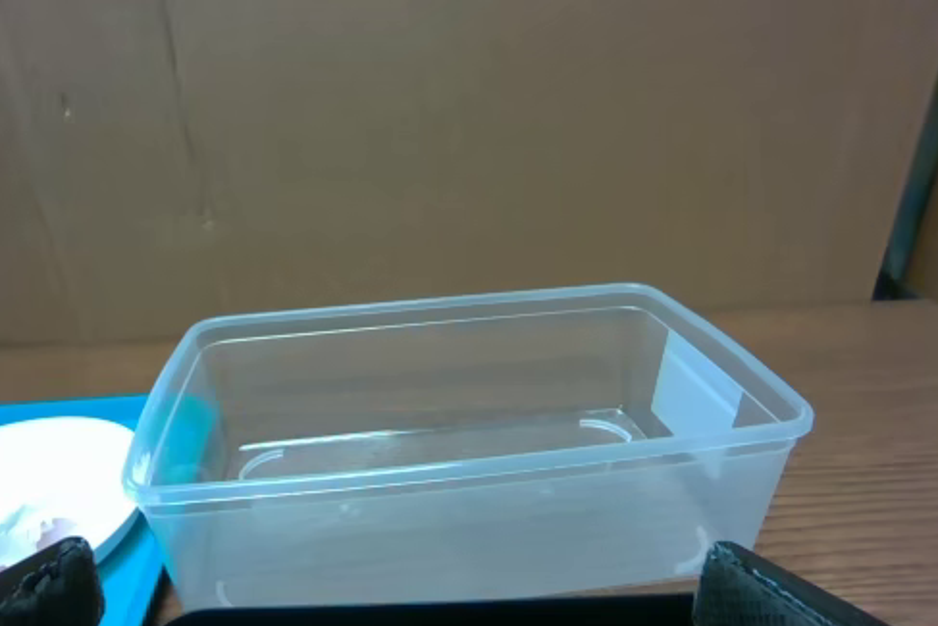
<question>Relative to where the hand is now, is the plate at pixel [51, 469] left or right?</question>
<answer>left</answer>
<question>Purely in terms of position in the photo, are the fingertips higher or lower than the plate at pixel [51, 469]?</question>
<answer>lower</answer>
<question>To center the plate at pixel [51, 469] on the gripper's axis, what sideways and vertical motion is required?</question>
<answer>left by 0.232 metres / down by 0.177 metres</answer>
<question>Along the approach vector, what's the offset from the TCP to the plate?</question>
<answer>roughly 0.269 metres</answer>
